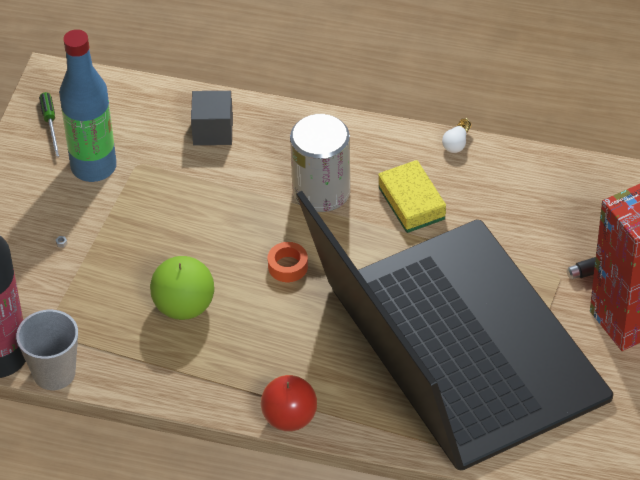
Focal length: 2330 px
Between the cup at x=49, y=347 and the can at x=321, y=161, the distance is 40 cm.
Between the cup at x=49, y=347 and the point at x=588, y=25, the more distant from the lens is the point at x=588, y=25.
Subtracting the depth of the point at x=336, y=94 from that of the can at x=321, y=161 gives -136 cm.
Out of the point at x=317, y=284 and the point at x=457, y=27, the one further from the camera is the point at x=457, y=27.
